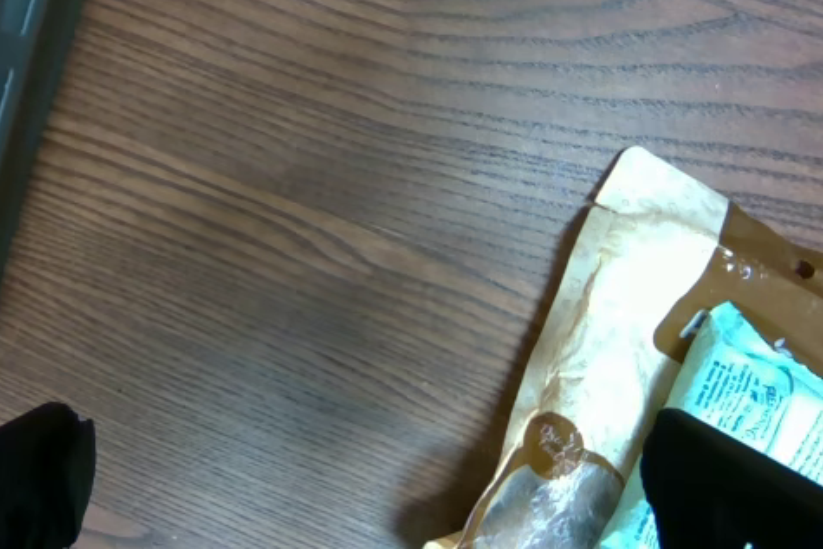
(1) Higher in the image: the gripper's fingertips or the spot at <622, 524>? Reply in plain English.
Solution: The gripper's fingertips are higher in the image.
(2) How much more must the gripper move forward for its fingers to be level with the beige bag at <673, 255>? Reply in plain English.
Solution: The forward distance from the fingertips along the tool axis to the beige bag at <673, 255> is 11 cm.
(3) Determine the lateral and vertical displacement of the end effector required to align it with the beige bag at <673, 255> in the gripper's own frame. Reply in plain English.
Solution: To center the beige bag at <673, 255> on the tool axis, the gripper moves 11 cm right and 2 cm down.
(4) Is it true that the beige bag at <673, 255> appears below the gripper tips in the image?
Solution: No.
